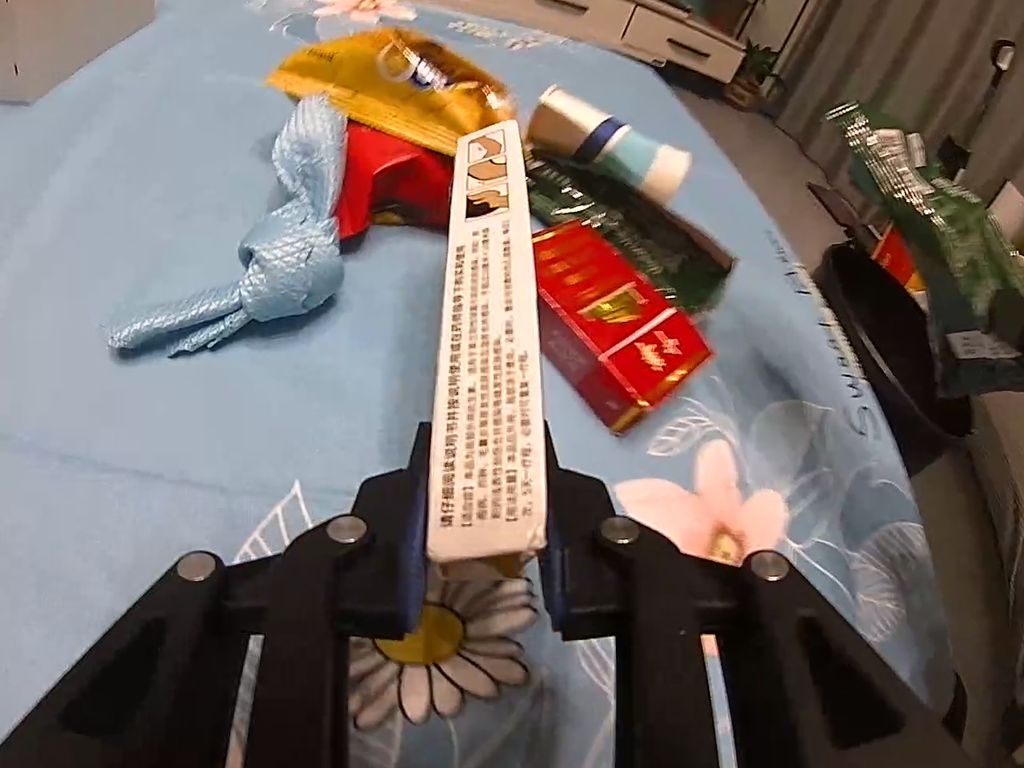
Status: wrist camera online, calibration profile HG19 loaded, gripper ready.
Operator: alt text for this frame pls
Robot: A black gripper holds a slim printed carton above a blue floral tablecloth scattered with packets and a knotted blue cloth.
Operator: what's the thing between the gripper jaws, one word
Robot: Box
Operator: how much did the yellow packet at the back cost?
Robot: Can't tell, the photo doesn't show what was paid for it.
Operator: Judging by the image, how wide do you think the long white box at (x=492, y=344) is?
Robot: 2.2 cm
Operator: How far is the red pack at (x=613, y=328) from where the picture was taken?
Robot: 19.0 cm
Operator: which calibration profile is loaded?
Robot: Profile HG19
